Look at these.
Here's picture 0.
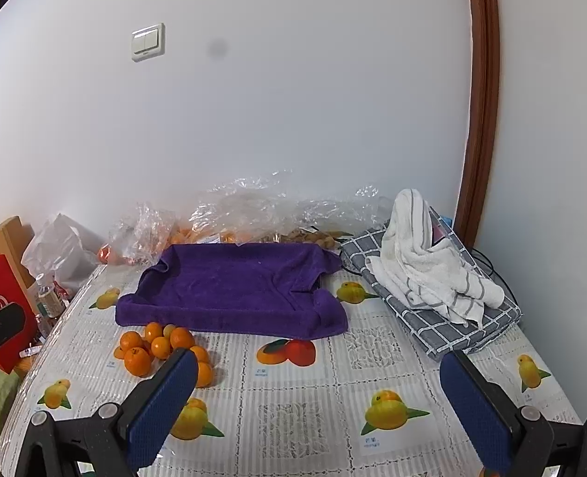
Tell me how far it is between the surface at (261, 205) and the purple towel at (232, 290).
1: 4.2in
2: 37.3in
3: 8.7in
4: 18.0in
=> 3: 8.7in
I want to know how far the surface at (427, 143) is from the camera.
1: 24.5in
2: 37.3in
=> 1: 24.5in
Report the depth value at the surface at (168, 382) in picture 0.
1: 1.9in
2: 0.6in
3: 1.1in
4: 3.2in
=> 4: 3.2in
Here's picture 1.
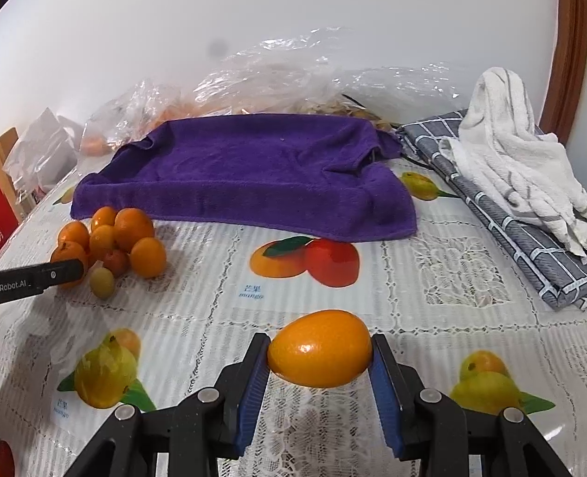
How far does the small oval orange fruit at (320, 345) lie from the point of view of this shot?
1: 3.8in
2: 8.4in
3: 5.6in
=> 1: 3.8in
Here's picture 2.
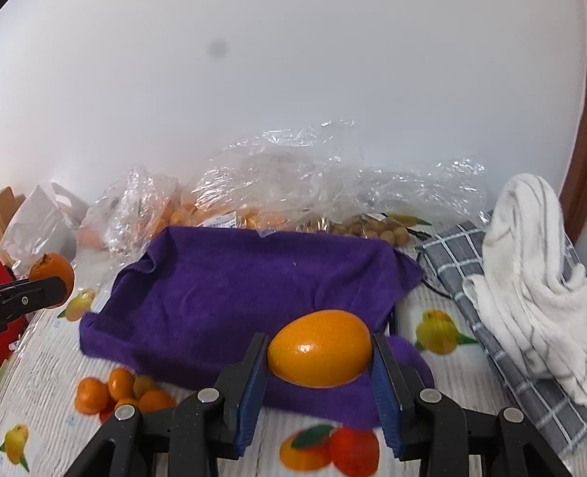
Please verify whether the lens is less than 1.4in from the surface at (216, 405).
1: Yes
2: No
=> 2: No
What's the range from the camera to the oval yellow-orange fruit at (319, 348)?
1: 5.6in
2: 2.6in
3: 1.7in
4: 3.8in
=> 4: 3.8in
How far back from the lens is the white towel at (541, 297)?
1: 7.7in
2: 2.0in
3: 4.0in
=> 1: 7.7in
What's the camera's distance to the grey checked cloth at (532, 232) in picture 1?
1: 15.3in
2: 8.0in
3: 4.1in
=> 2: 8.0in
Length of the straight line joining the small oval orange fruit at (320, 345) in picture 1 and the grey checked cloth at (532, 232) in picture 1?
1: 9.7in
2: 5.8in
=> 1: 9.7in
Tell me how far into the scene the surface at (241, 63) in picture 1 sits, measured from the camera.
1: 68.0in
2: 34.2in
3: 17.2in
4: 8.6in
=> 3: 17.2in
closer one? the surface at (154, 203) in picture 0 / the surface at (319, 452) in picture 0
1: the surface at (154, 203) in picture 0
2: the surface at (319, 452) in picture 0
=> 2: the surface at (319, 452) in picture 0
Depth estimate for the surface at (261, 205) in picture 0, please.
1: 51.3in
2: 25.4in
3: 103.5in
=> 2: 25.4in
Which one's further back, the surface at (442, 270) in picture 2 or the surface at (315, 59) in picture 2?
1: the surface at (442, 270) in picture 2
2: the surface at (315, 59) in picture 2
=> 2: the surface at (315, 59) in picture 2
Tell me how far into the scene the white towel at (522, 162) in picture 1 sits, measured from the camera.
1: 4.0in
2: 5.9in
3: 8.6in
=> 3: 8.6in
